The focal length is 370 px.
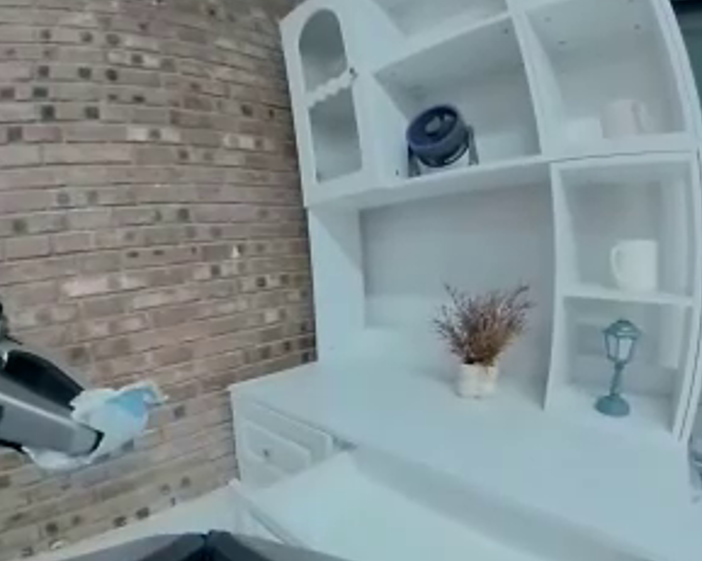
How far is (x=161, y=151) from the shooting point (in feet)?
3.16

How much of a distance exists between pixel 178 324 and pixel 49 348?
37.9cm

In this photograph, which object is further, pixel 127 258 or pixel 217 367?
pixel 217 367

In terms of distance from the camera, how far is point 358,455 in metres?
0.70

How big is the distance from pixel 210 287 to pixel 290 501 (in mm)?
704

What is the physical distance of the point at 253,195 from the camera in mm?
1211

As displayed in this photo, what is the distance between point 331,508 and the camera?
62.3 cm

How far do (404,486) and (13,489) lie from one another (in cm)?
96.6

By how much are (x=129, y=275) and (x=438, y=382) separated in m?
0.89

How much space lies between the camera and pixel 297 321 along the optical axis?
1.35 meters

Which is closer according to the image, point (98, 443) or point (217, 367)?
point (98, 443)

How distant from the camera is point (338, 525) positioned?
579mm

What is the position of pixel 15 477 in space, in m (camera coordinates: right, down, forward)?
(-0.820, 0.484, 0.565)

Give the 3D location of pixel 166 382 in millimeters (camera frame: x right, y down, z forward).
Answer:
(-524, 289, 935)

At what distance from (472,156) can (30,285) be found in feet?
3.78

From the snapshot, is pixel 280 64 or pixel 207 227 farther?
pixel 280 64

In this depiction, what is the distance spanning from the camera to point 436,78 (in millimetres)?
1083

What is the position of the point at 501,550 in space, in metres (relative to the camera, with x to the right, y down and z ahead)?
(0.279, 0.412, 0.520)

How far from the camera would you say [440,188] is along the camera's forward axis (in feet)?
3.52

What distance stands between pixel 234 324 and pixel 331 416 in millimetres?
509

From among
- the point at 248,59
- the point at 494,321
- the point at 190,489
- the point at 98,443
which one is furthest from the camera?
the point at 248,59

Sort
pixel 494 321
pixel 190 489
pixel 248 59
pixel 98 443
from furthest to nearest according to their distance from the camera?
pixel 248 59
pixel 190 489
pixel 494 321
pixel 98 443

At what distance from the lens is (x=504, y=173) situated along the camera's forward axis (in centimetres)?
90.4
